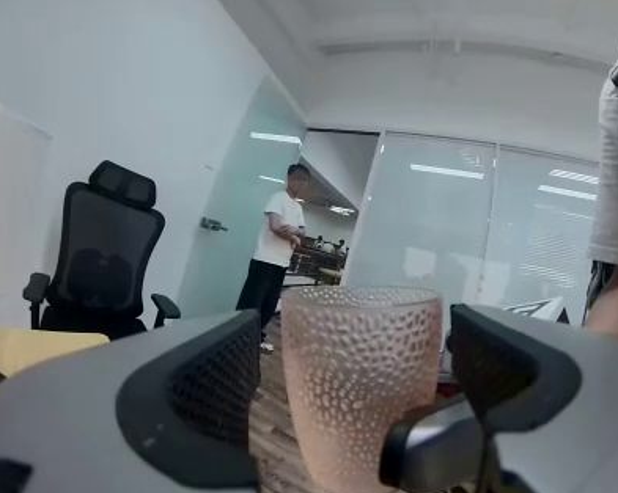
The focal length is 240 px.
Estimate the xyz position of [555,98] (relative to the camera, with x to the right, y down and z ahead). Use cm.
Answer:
(234.1, -132.8, 122.6)

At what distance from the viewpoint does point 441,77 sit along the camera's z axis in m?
1.764

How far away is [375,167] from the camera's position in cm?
200.8

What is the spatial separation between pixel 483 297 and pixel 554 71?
2456 mm

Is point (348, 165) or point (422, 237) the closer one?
point (422, 237)

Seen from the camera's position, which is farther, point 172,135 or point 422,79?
point 422,79

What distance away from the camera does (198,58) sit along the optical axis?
4.177 ft

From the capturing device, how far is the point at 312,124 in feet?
7.706

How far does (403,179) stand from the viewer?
1.893 m

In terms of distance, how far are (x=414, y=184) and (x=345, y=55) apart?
74.44 inches

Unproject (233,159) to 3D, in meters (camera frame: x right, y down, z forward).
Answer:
(-0.624, -0.678, 1.822)

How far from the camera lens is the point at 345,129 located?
2.179 metres

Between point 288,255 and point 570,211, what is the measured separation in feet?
8.030

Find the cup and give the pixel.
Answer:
(359, 380)

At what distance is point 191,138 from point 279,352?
6.483 feet

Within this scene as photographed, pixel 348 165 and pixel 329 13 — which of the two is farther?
pixel 348 165

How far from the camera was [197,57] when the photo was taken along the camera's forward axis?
1259 millimetres

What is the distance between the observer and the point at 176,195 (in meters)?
1.548
